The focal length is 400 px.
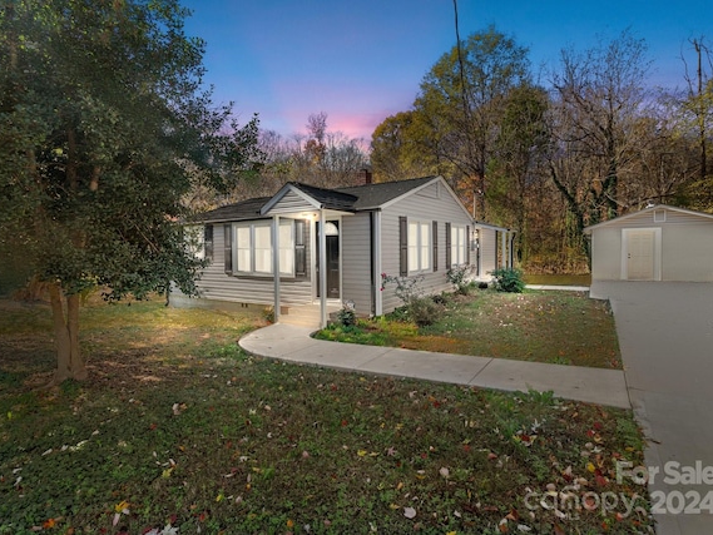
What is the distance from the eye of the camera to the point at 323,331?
782 cm

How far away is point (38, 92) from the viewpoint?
3.50 meters

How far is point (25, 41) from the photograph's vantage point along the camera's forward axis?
126 inches

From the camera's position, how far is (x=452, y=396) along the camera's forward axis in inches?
172

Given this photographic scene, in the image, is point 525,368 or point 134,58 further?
point 525,368

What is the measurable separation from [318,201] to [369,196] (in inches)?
82.5

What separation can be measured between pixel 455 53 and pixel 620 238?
51.4 feet

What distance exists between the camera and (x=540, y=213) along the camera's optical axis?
21968 millimetres

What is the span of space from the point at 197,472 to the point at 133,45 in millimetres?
4016

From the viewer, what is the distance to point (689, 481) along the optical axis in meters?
2.76

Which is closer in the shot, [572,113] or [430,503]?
[430,503]

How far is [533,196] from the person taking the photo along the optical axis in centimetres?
2238

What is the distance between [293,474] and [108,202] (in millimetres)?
3199

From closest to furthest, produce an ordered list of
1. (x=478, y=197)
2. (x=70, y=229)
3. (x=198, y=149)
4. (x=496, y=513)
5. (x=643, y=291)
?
(x=496, y=513)
(x=70, y=229)
(x=198, y=149)
(x=643, y=291)
(x=478, y=197)

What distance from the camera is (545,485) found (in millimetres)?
2739

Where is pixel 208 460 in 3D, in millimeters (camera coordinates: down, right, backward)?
(1498, -1151, -3088)

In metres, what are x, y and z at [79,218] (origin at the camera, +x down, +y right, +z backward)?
(-0.48, -2.70, -3.83)

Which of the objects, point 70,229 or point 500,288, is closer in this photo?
point 70,229

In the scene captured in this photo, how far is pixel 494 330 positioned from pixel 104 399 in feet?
21.6

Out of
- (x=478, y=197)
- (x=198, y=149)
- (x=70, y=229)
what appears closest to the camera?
(x=70, y=229)

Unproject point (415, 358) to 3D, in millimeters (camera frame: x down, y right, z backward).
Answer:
(1318, 844, -5826)

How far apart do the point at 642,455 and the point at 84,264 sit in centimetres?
507

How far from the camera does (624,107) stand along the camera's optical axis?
754 inches
